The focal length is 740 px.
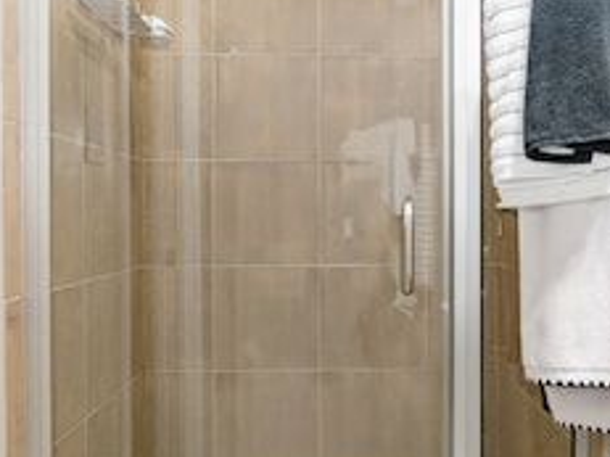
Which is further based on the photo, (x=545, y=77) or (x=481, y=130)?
(x=481, y=130)

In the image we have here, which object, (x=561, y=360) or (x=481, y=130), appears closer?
(x=561, y=360)

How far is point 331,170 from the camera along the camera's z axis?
1.50 meters

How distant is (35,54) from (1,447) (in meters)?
0.68

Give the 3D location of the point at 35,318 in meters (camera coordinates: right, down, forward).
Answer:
(-0.47, 0.16, 1.37)

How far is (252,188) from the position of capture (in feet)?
5.02

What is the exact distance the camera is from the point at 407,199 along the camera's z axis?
1429 mm

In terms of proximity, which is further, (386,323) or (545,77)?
(386,323)

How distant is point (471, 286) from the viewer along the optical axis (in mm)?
1341

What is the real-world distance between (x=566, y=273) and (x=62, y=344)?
2.99ft

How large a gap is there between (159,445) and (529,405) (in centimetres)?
78

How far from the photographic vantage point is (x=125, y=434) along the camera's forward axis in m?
1.57

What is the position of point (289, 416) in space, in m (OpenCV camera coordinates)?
(-0.03, 0.40, 1.57)

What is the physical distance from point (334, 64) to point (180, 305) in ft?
1.92

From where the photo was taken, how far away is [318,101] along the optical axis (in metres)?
1.51

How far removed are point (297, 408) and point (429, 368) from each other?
319mm

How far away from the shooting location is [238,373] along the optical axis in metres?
1.58

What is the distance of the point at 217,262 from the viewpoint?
5.09ft

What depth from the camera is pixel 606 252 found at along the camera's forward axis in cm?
111

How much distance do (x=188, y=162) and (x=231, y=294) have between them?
0.28 m

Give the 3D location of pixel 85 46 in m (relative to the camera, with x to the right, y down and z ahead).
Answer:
(-0.41, -0.35, 1.48)
